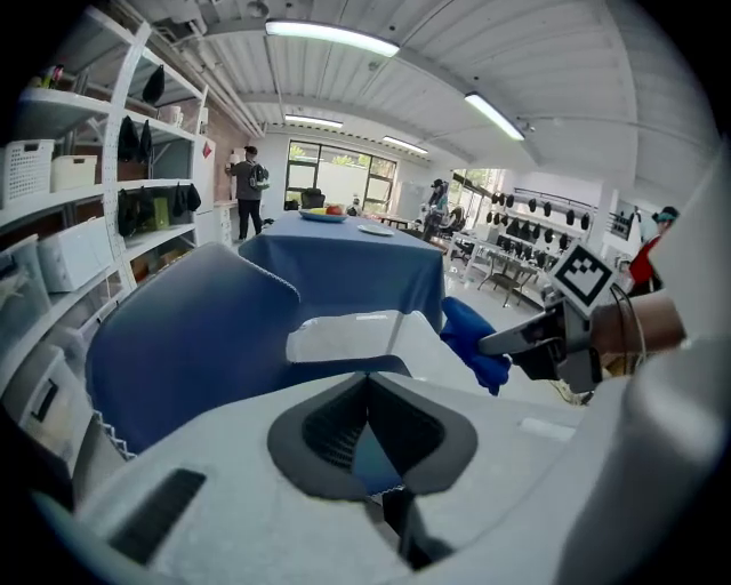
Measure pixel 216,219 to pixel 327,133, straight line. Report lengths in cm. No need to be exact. about 444 centimetres
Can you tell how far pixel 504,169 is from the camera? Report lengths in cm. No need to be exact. about 325 centimetres
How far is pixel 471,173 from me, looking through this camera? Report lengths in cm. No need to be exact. about 418 centimetres
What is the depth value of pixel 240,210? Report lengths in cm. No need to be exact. about 262 centimetres
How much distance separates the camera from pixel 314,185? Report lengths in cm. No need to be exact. about 483 centimetres
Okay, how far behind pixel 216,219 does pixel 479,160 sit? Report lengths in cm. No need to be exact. about 177 centimetres
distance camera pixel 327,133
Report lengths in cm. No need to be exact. about 404 centimetres
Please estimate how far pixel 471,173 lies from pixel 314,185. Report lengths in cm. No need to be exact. about 488 centimetres
